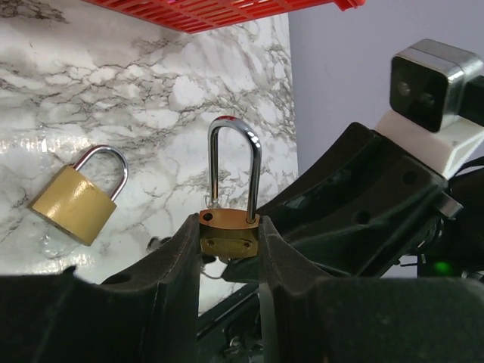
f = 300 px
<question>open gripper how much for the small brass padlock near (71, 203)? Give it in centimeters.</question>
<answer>That'd be about 6.4 cm.</answer>
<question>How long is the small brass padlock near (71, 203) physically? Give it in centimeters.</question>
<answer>Roughly 9.9 cm.</answer>
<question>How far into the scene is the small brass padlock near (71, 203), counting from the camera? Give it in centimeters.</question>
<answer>Roughly 27.4 cm from the viewpoint.</answer>
